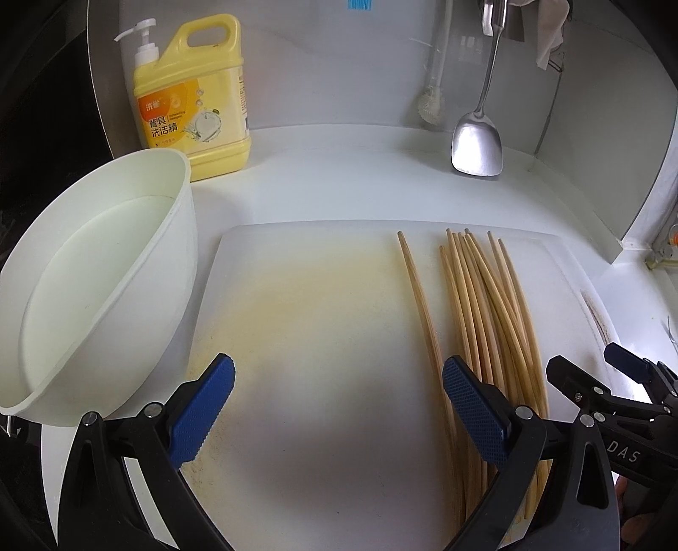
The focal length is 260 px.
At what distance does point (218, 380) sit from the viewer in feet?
0.296

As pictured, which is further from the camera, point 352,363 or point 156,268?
point 352,363

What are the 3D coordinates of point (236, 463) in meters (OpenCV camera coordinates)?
(-0.054, 0.094, 0.104)

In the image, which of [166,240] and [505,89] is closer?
[166,240]

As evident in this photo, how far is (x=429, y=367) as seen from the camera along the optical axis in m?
0.143

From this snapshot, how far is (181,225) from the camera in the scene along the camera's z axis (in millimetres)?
136

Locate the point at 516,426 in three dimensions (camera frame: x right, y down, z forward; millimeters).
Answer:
(55, 44, 58)

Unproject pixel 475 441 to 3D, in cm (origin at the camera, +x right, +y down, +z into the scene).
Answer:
(4.9, 5.6, 7.1)

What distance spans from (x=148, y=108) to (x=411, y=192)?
0.337m

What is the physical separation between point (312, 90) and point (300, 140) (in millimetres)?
80

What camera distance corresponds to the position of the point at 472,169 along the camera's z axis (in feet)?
1.049

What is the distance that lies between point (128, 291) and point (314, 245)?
0.459 feet

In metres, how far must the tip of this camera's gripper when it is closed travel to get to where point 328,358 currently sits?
0.018

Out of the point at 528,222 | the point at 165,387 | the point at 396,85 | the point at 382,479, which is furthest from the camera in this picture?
the point at 396,85

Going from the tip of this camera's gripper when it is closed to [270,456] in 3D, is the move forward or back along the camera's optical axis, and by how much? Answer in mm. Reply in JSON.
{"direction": "back", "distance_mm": 22}

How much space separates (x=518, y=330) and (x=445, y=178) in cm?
25.0

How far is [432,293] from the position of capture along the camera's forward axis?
0.177 metres

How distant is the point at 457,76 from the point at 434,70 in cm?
4.3

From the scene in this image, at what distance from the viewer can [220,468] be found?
101mm

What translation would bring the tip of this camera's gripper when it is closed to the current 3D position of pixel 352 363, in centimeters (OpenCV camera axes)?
(0.8, 1.1, 1.3)

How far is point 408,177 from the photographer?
308mm

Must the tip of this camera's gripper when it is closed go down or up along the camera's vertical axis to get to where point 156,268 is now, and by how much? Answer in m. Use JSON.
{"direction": "up", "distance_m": 0.043}

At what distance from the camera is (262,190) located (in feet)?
0.900

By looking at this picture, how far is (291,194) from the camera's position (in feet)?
0.882

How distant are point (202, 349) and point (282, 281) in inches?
2.83

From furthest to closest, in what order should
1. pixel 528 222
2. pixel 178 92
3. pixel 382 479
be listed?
pixel 528 222 > pixel 178 92 > pixel 382 479

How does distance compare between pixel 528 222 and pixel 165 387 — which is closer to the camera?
pixel 165 387
